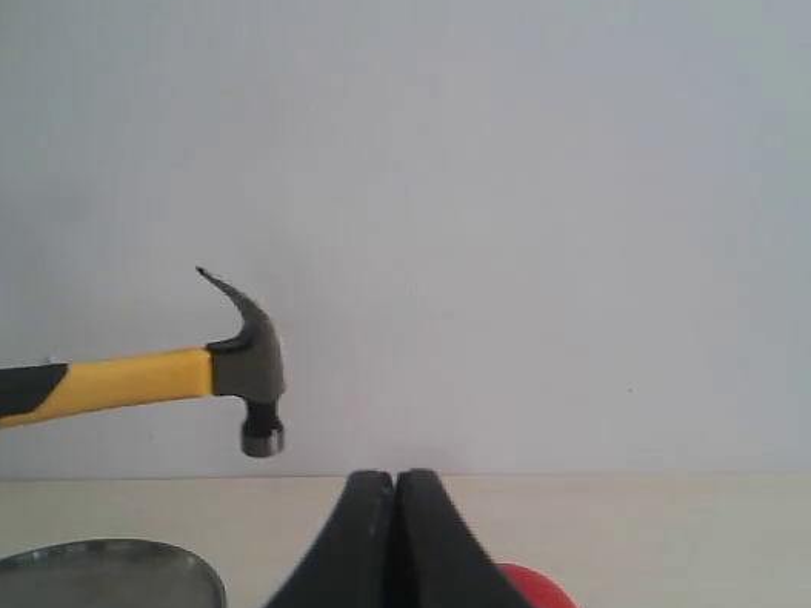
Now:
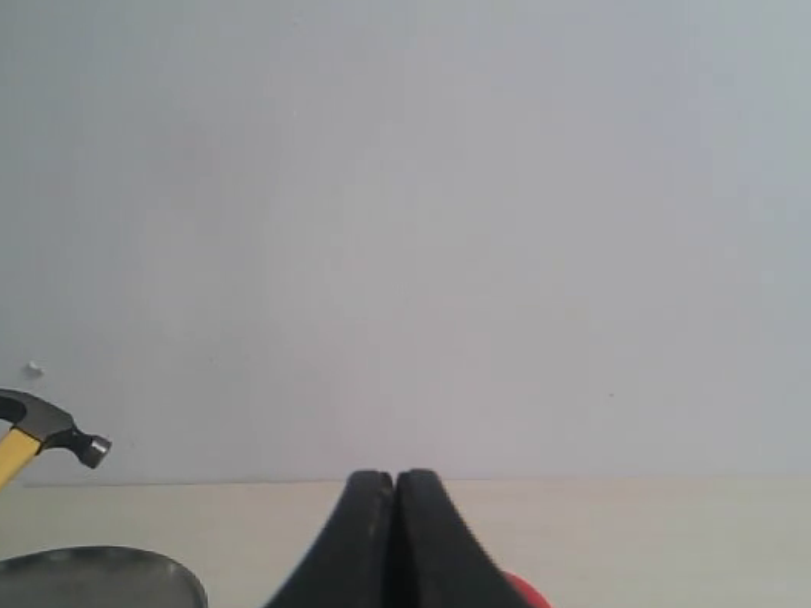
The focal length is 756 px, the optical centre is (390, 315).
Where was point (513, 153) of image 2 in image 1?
[531, 145]
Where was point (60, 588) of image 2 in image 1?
[80, 580]
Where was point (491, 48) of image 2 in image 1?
[509, 39]
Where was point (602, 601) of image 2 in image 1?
[622, 597]
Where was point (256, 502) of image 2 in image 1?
[274, 496]
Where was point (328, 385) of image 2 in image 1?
[345, 380]
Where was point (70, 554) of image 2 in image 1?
[91, 547]
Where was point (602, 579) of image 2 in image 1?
[622, 575]
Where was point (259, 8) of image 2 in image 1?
[275, 1]
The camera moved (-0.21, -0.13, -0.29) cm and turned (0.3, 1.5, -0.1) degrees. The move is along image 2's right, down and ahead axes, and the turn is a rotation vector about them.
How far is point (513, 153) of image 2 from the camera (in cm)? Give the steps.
In image 1: (531, 145)
Lens distortion: small
Corrected for the turn = (531, 145) rotated by (-0.3, -1.5, 0.1) degrees = (511, 150)
Parallax in y = 150 - 153 = -3 px, too small to triangulate
Estimated depth ≈ 61.2 cm
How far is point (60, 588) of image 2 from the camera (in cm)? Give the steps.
In image 1: (80, 580)
Lens distortion: small
Corrected for the turn = (80, 580) rotated by (-0.3, -1.5, 0.1) degrees = (56, 587)
Parallax in x = 56 - 60 = -4 px, too small to triangulate
Estimated depth ≈ 57.0 cm
